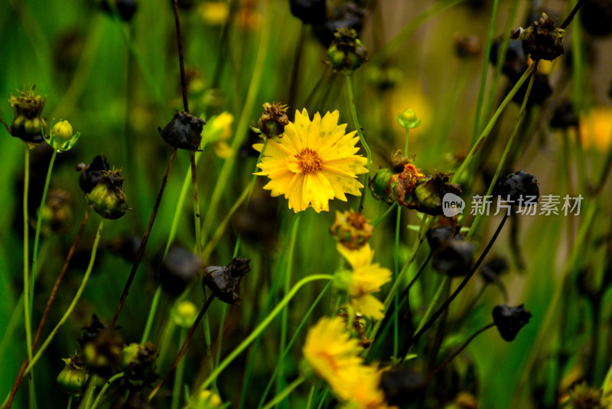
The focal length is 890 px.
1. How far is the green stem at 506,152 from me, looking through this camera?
13.5 in
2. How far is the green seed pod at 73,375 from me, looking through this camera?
13.2 in
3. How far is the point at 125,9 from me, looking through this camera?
18.2 in
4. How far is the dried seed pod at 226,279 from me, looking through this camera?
13.3 in
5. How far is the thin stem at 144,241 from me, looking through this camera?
13.2 in
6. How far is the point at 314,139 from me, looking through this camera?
14.6 in
